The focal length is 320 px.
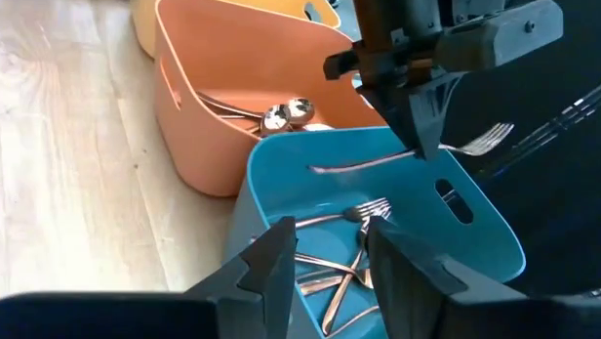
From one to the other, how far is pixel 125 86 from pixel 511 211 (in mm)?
1291

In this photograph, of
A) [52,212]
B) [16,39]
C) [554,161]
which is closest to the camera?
[52,212]

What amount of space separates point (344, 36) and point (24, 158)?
1.254 ft

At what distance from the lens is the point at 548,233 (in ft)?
3.609

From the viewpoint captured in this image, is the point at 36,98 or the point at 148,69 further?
the point at 148,69

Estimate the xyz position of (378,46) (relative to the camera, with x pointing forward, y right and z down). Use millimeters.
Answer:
(218, 53, -85)

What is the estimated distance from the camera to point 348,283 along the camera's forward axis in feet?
1.087

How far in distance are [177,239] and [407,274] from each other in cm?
24.8

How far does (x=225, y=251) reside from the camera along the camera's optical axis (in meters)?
0.267

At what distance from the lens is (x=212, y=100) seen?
395mm

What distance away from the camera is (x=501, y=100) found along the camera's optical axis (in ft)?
3.706

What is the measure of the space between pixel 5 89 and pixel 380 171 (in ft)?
1.299

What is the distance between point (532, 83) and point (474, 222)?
97.7 cm

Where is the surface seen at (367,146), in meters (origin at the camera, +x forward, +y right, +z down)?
(0.342, 0.072, -0.025)

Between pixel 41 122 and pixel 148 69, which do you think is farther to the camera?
pixel 148 69

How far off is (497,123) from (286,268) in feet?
4.271

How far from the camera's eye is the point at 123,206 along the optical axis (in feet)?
0.894

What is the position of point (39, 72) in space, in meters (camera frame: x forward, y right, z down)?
(0.312, -0.259, -0.096)

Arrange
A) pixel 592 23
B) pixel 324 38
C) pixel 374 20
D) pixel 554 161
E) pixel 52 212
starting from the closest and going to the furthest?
1. pixel 374 20
2. pixel 52 212
3. pixel 324 38
4. pixel 592 23
5. pixel 554 161

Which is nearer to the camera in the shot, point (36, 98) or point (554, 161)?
point (36, 98)

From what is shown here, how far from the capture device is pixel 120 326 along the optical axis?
35mm

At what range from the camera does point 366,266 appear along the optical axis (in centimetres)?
35.7

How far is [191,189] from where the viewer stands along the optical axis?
31.5 centimetres
